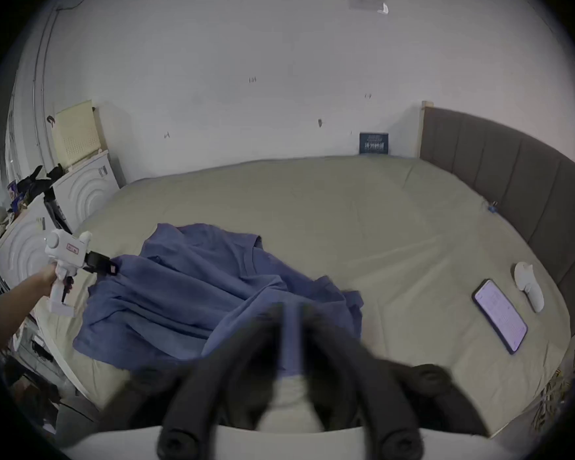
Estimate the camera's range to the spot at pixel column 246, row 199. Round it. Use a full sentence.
The spot at pixel column 246, row 199 is at a depth of 59 cm.
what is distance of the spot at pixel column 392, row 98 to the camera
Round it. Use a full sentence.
From the lens, the spot at pixel column 392, row 98 is about 74 cm away.
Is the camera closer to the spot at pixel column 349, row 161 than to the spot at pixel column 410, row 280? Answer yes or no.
No
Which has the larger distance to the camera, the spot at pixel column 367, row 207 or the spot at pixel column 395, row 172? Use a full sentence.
Of the spot at pixel column 367, row 207 and the spot at pixel column 395, row 172, the one with the larger depth is the spot at pixel column 395, row 172.
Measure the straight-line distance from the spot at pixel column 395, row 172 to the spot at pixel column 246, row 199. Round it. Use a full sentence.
Taking depth into account, the spot at pixel column 395, row 172 and the spot at pixel column 246, row 199 are 59 cm apart.
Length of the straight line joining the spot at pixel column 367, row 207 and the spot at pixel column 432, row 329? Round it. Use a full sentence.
A string stretched from the spot at pixel column 367, row 207 to the spot at pixel column 432, row 329 would measure 35 cm.
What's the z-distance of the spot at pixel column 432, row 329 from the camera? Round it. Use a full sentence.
Measured from the camera, the spot at pixel column 432, row 329 is 20 cm away.
